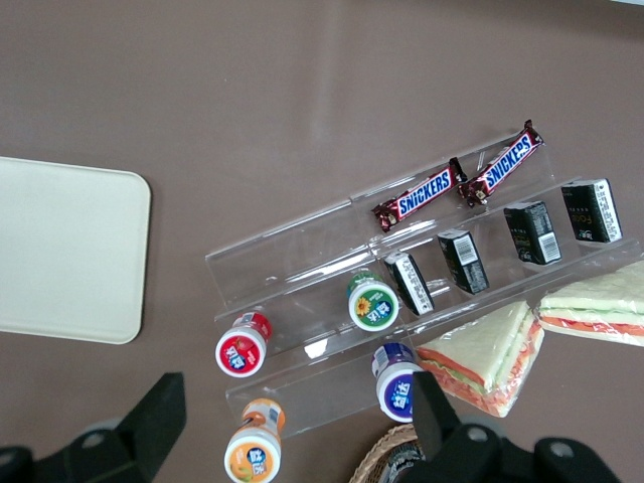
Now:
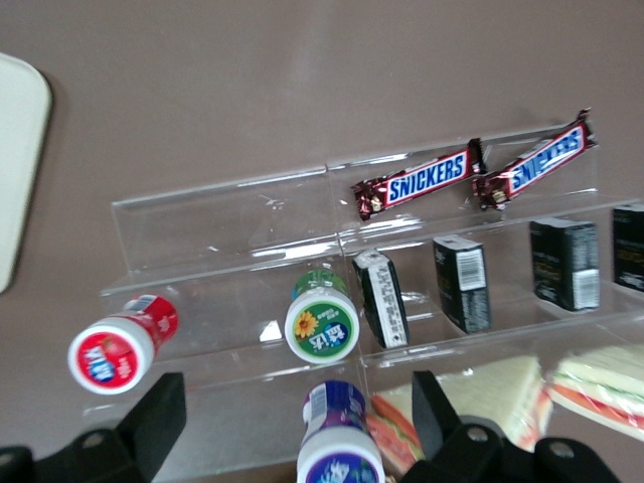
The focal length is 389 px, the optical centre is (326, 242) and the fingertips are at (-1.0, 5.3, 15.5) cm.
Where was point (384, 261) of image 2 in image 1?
[406, 255]
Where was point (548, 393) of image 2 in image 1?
[540, 324]
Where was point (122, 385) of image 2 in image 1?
[251, 369]
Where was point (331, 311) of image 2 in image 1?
[377, 294]
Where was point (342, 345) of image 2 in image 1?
[389, 315]
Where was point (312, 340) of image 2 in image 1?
[369, 316]
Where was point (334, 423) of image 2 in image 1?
[394, 362]
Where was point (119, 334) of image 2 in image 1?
[244, 335]
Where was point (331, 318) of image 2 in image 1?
[378, 299]
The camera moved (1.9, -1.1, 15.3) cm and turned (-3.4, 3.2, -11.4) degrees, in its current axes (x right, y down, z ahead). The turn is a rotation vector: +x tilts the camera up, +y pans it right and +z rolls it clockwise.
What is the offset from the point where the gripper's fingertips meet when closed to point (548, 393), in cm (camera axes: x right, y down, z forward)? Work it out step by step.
Match in image 1: (540, 324)
Lens distortion: small
Without the rotation = (540, 324) rotated by (3.4, -3.2, 11.4) degrees = (493, 335)
Parallax in y = 335 − 393 = -58 px
Pixels from centre = 335 − 242 = 93 px
Depth = (focal length × move down − pixels from centre × move ahead) ÷ parallax = (389 × (-1.1) − 93 × 15.3) ÷ (-58) = (-427.9 − 1422.9) ÷ (-58) = -1850.8 ÷ (-58) = 31.9 cm
Right of the camera ≈ 18.5 cm
Down from the camera ≈ 12.6 cm
Offset = (right, down, depth) − fingertips = (18.5, 12.6, 31.9) − (-1.0, 5.3, 15.5) = (19.5, 7.3, 16.4) cm
Between the fingers? no
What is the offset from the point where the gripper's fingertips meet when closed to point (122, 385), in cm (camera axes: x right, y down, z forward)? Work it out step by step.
Match in image 1: (251, 369)
Lens distortion: small
Without the rotation = (251, 369) rotated by (3.4, -3.2, 11.4) degrees = (208, 326)
Parallax in x = 208 − 122 = 86 px
Pixels from centre = 208 − 326 = -118 px
Depth = (focal length × move right − pixels from centre × move ahead) ÷ parallax = (389 × 1.9 − (-118) × 15.3) ÷ 86 = (739.1 − (-1805.4)) ÷ 86 = 2544.5 ÷ 86 = 29.6 cm
Right of the camera ≈ -15.7 cm
Down from the camera ≈ 11.1 cm
Offset = (right, down, depth) − fingertips = (-15.7, 11.1, 29.6) − (-1.0, 5.3, 15.5) = (-14.7, 5.8, 14.1) cm
Between the fingers? no
